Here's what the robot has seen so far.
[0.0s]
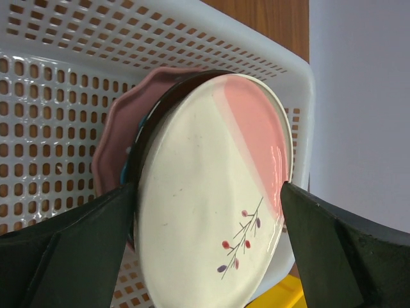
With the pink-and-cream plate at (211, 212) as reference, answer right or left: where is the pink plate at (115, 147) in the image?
left
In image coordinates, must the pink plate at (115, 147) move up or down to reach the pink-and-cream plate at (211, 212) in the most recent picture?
down
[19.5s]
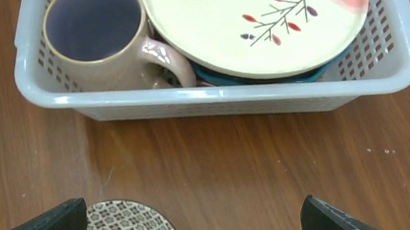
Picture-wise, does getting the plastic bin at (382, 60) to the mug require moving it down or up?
up
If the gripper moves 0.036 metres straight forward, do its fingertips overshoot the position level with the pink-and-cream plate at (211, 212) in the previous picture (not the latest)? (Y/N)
Y
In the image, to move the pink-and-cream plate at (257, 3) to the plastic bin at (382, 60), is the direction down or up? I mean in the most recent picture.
down
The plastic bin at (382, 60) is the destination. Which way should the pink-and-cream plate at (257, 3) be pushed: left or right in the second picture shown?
right
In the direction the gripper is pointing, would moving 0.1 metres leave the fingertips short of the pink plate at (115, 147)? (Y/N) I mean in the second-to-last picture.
N
